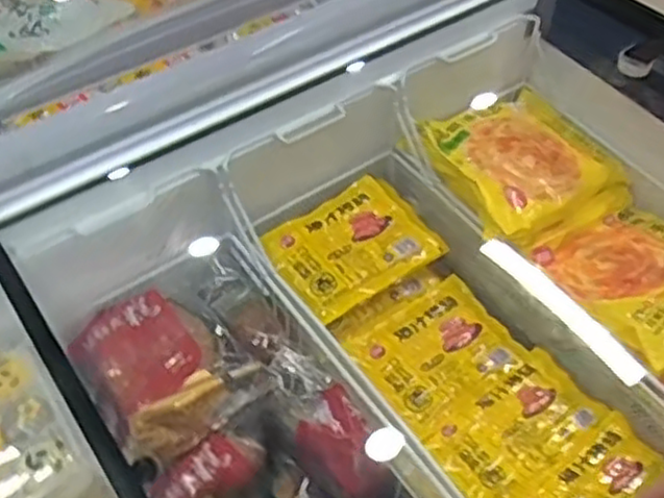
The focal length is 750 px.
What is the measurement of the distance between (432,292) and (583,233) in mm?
246

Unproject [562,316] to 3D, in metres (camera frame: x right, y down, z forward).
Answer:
(0.314, 0.092, 1.011)

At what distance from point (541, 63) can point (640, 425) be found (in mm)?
544

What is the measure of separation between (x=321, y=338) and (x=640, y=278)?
0.44 m

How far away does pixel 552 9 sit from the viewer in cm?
108.4

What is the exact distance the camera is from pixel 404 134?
105.4cm

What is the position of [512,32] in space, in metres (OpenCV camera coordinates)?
(0.265, -0.317, 1.093)

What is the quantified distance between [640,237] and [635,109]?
0.18 metres

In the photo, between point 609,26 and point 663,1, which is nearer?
point 609,26

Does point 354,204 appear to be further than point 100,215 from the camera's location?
Yes

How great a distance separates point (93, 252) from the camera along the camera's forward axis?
880mm

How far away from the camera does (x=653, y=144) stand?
1051 mm

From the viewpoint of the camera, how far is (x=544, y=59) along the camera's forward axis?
1119 mm

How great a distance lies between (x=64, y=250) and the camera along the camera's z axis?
0.85m

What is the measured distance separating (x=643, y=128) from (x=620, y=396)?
0.38 m

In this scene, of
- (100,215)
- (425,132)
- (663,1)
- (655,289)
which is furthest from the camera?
(663,1)

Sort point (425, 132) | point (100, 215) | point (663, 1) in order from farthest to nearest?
point (663, 1), point (425, 132), point (100, 215)

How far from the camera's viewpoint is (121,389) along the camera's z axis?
2.860 feet

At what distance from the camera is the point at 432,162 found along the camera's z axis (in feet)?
3.45

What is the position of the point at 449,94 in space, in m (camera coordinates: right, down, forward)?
(0.194, -0.255, 1.228)

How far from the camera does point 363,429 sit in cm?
86.3

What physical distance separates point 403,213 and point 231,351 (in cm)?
31.4

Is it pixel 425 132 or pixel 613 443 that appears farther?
pixel 425 132
